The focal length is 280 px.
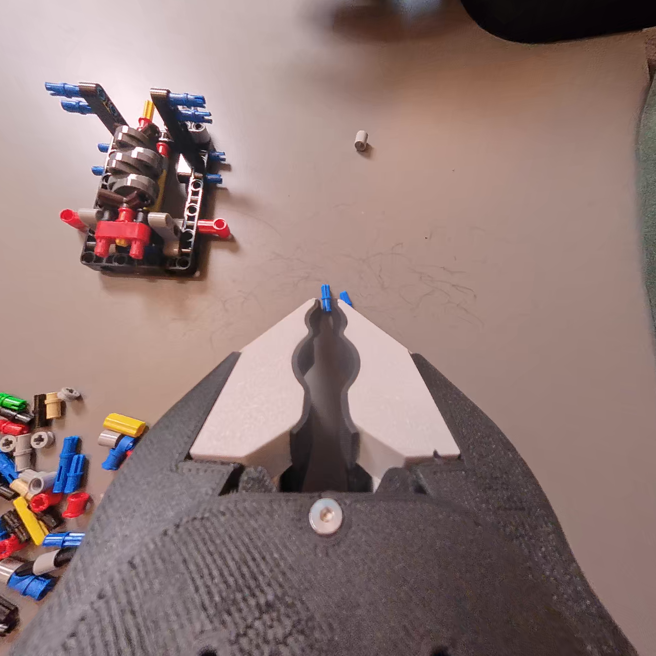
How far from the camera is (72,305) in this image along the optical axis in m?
0.148

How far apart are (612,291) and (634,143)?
0.114 meters

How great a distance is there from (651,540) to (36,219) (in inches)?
14.64

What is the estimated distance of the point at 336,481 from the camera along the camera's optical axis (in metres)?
0.138

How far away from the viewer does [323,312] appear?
154 millimetres

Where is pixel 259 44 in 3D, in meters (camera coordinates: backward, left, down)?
(-0.189, 0.047, -0.195)

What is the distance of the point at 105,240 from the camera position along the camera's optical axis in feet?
0.429

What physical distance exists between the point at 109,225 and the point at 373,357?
0.137 m

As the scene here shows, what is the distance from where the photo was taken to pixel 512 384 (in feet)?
0.502

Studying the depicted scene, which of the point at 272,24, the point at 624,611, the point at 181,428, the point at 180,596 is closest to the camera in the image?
the point at 180,596

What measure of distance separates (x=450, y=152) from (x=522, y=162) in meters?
0.049

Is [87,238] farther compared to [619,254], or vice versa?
[619,254]

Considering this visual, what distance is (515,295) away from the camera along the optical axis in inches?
6.44

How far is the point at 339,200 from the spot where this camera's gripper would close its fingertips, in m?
0.067

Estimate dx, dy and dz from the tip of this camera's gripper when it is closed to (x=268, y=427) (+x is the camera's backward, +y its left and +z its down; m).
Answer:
(0.082, 0.015, 0.040)

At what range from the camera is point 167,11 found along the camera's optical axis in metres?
0.190

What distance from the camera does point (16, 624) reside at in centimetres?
11.9

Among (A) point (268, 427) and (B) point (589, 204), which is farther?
(B) point (589, 204)

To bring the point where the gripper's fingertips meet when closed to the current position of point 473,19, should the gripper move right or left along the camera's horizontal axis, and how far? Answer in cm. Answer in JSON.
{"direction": "right", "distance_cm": 10.8}

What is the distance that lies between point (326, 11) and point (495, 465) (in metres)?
0.295

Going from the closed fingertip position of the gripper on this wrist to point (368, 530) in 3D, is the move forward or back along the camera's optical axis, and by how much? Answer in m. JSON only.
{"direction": "back", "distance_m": 0.104}

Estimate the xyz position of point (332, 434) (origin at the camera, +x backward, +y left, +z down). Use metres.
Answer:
(-0.143, -0.002, 0.055)

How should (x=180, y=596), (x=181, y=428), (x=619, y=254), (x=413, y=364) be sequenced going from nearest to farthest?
(x=180, y=596) → (x=181, y=428) → (x=413, y=364) → (x=619, y=254)

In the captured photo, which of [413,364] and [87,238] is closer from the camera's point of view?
[413,364]

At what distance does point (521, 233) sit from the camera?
0.172 metres

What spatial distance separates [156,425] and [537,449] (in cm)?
17.7

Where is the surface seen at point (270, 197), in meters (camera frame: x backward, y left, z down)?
(-0.168, 0.035, -0.079)
